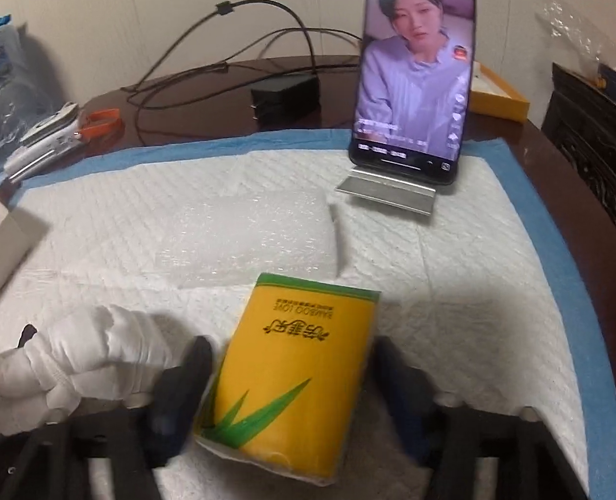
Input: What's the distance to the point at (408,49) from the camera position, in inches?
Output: 6.0
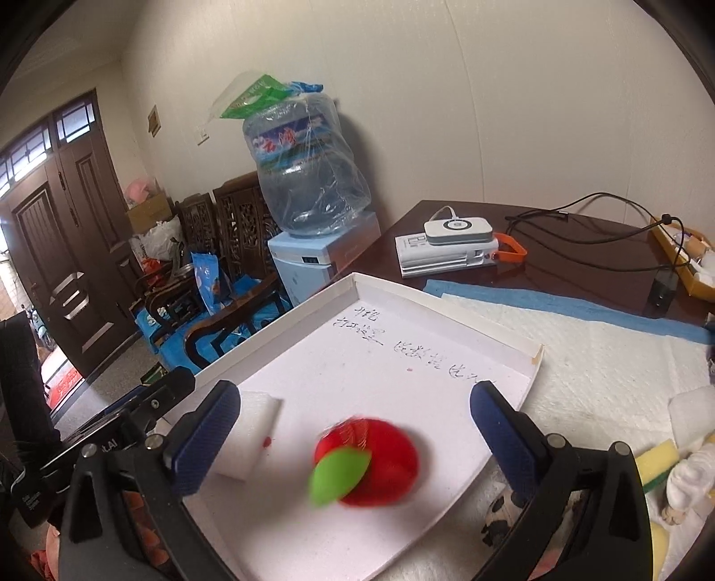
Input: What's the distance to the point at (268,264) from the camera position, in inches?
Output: 44.3
